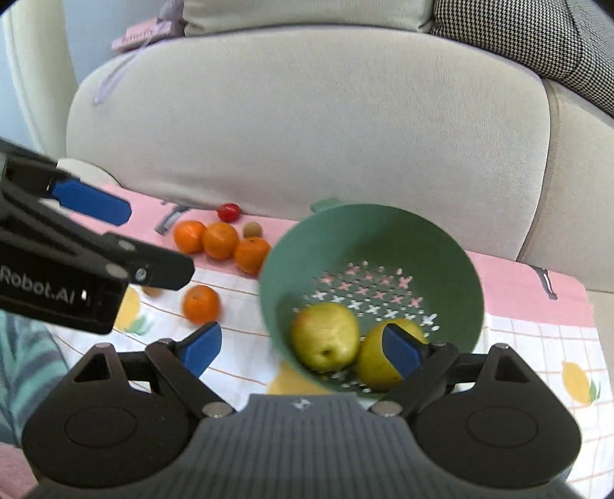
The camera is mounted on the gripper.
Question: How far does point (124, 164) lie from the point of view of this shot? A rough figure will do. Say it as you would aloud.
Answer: forty-five centimetres

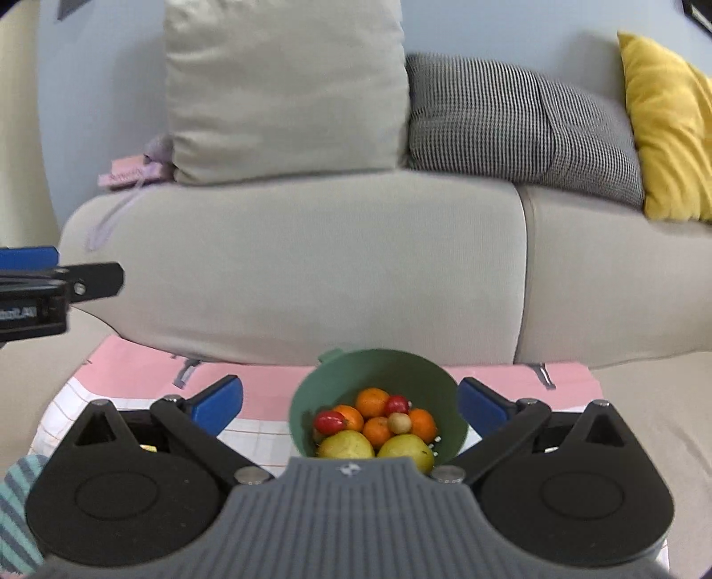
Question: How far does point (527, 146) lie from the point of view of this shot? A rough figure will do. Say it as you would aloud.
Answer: forty-five centimetres

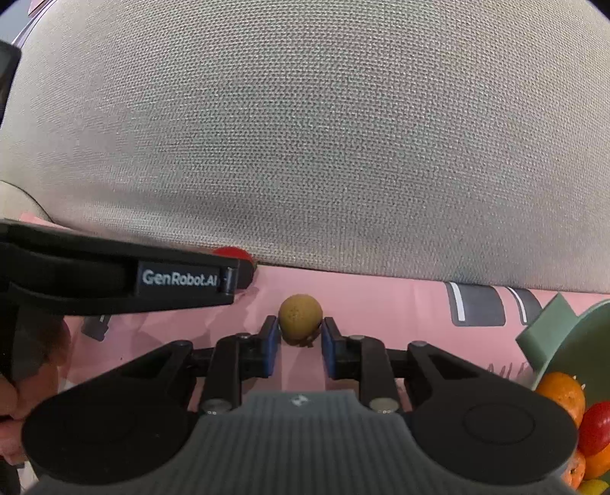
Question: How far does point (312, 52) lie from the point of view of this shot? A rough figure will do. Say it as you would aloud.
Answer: thirteen centimetres

